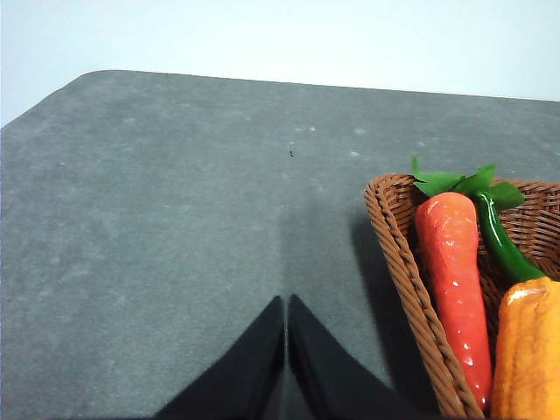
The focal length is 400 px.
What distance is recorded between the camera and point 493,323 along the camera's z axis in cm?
25.8

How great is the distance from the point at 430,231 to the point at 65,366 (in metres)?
0.241

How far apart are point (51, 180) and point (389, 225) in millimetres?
329

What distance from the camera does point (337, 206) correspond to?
1.292 ft

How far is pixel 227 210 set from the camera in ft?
1.230

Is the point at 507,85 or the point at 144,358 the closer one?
the point at 144,358

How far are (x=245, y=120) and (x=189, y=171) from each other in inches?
6.58

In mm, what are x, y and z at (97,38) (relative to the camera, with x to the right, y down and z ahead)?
(-327, -289, 674)

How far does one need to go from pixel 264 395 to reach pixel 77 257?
0.906ft

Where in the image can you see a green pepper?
[502, 244]

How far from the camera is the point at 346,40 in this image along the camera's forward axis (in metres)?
0.684

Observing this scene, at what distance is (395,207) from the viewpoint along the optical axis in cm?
30.8

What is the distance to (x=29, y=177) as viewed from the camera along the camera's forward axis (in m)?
0.394

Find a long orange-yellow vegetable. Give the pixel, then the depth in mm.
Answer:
(528, 349), 197 mm

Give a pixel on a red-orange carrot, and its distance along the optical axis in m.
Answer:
[450, 280], 0.246 m

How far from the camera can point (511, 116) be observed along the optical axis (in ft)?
2.154

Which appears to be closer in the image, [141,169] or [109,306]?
[109,306]

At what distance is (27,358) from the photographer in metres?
0.232

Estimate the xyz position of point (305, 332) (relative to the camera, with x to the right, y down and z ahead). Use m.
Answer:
(0.004, 0.031, 0.099)

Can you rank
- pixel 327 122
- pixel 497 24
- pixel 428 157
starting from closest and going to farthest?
pixel 428 157 < pixel 327 122 < pixel 497 24
